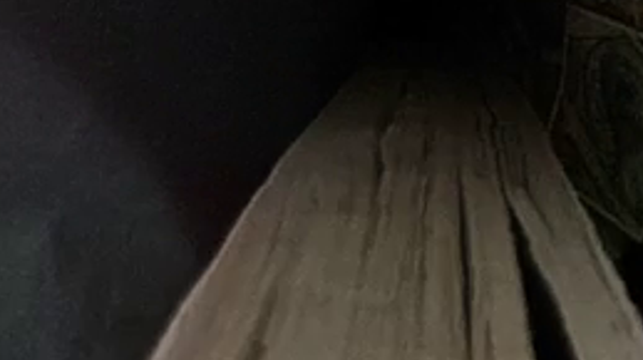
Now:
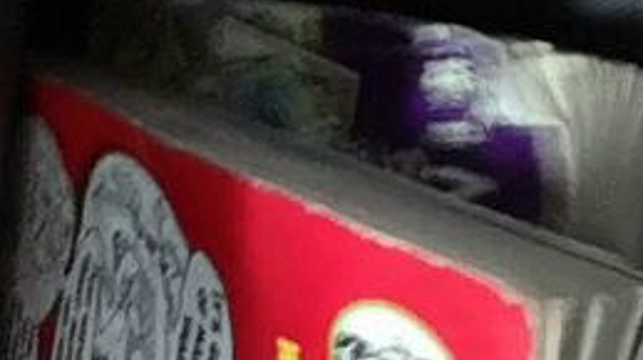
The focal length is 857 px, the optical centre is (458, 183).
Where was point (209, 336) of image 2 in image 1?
moved
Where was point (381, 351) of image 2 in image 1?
moved
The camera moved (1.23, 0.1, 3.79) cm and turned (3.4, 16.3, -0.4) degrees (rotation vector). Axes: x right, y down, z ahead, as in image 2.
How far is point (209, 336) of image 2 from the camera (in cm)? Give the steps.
Same point in image 1: it moved, so can't triangulate
Depth by eye ≈ 10.3 cm
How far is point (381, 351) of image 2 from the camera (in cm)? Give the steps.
Same point in image 1: it moved, so can't triangulate
Depth by eye ≈ 8.4 cm
